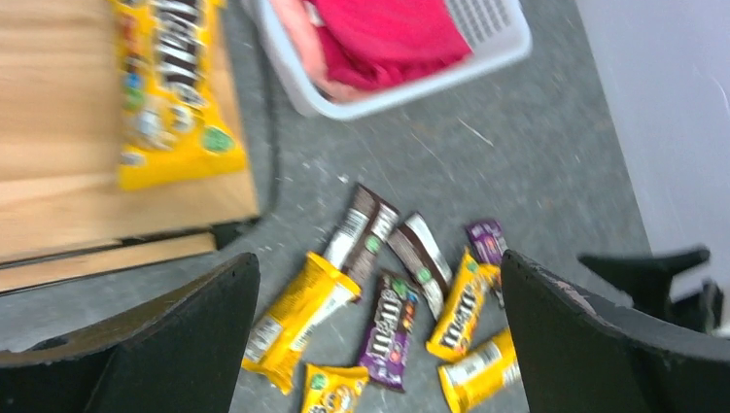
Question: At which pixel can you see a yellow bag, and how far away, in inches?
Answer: (167, 76), 8.9 inches

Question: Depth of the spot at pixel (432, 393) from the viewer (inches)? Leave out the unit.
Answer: 19.2

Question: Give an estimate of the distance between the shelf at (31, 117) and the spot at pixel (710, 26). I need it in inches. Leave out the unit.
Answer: 35.4

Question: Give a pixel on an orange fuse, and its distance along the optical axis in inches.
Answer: Not in frame

